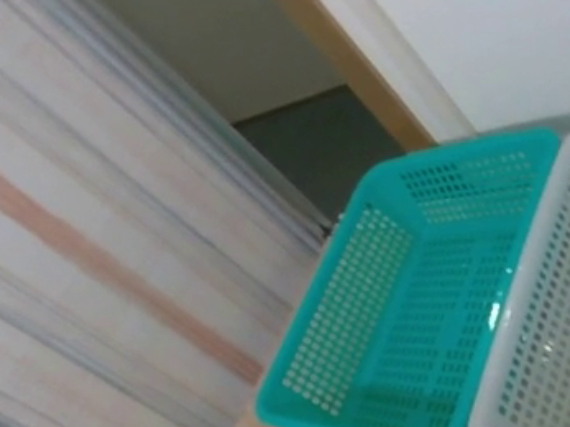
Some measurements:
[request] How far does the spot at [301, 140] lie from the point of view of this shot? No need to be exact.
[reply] 316cm
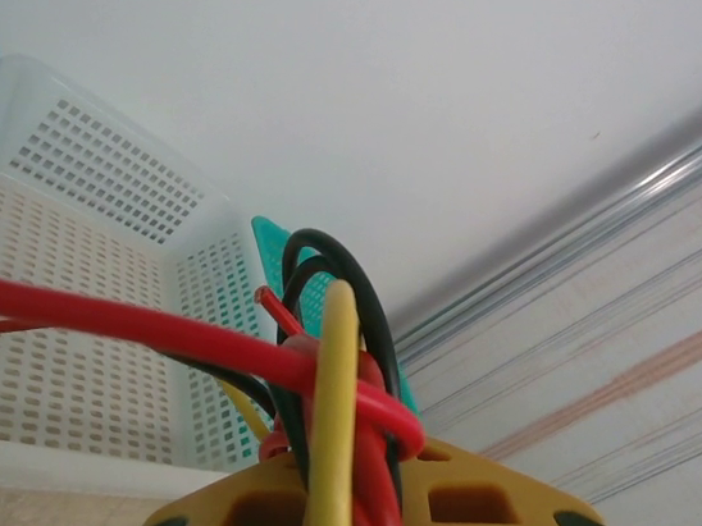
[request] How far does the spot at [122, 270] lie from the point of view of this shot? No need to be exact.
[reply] 50cm
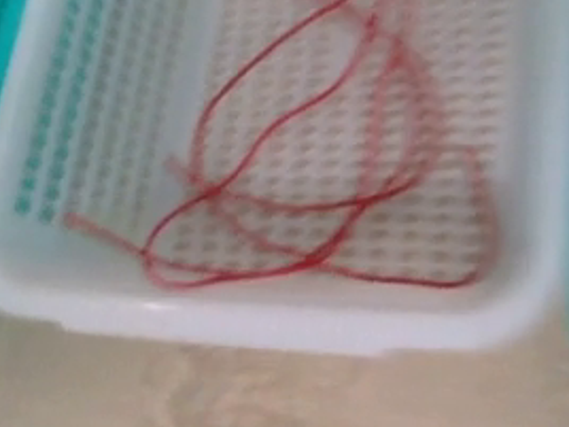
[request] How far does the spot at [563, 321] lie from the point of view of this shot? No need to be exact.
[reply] 38cm
